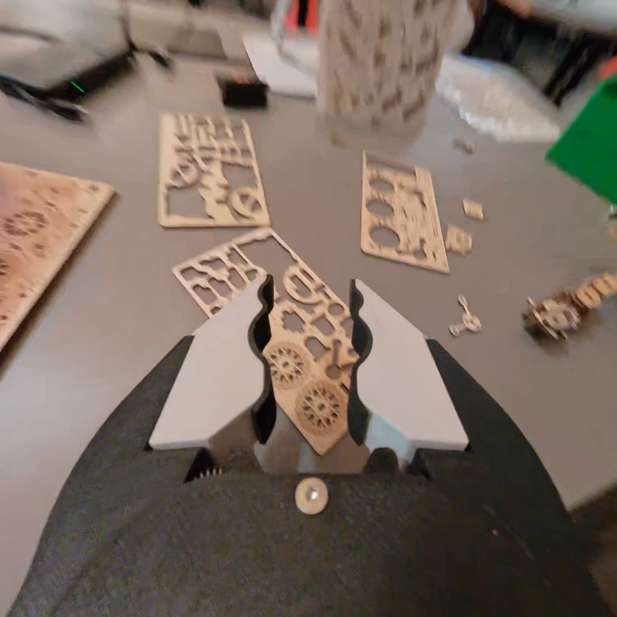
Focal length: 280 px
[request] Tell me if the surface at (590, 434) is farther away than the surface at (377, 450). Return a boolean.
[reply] true
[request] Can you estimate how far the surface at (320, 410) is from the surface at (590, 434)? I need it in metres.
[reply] 0.214 metres
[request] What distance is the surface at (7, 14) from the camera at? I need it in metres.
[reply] 0.349 metres
